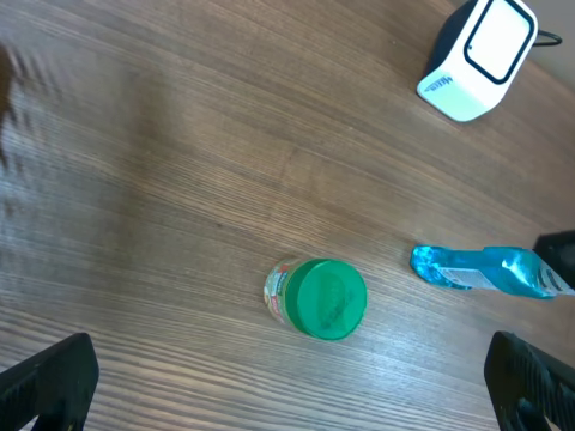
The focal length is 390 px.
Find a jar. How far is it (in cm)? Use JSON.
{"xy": [318, 298], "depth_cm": 31.0}
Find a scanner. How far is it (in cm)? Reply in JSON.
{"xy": [476, 59], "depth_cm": 42.8}
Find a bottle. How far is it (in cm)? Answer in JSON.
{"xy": [484, 269], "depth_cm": 34.7}
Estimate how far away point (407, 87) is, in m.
0.47
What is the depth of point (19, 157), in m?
0.31
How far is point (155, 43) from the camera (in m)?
0.36
